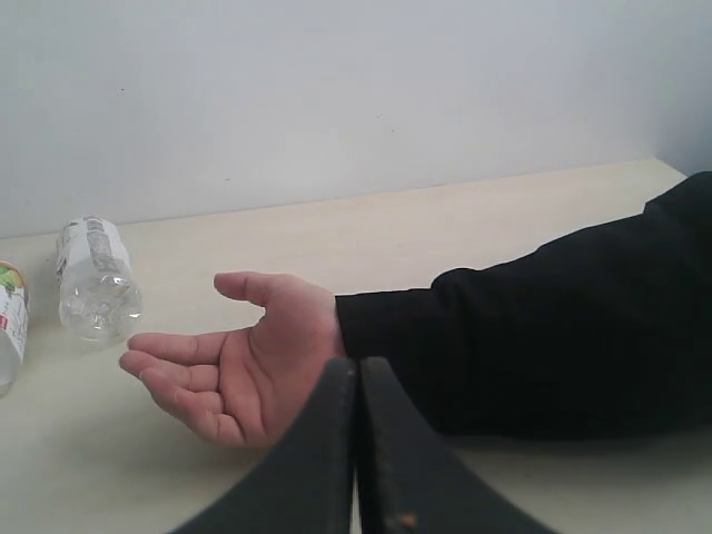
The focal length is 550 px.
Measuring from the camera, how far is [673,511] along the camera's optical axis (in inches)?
11.75

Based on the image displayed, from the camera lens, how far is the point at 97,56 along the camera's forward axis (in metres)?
0.544

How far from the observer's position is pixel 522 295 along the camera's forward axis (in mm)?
295

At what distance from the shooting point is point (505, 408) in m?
0.293

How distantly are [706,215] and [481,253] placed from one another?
0.258 metres

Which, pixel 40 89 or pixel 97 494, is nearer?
pixel 97 494

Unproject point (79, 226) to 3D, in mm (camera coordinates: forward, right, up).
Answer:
(556, -277, 19)

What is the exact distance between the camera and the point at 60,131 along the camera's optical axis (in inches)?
22.73

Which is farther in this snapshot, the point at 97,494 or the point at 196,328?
the point at 196,328

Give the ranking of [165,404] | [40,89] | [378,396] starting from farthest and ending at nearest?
[40,89] → [165,404] → [378,396]

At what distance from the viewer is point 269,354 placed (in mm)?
305

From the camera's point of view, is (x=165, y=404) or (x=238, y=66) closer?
(x=165, y=404)

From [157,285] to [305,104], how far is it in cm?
24.7

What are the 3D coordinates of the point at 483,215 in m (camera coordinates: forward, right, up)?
(0.604, 0.142, 0.033)

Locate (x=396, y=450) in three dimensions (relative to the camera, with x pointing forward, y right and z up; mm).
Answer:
(80, 6, -30)

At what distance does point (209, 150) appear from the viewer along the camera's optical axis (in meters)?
0.613

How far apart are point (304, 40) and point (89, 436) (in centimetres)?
41.0

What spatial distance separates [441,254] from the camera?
0.540 meters

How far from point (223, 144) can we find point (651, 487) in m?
0.500

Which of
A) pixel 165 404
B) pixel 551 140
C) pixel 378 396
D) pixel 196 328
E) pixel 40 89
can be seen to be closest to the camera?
pixel 378 396

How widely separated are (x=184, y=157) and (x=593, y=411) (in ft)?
1.601

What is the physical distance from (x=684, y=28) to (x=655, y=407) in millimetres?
520

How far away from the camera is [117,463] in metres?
0.356
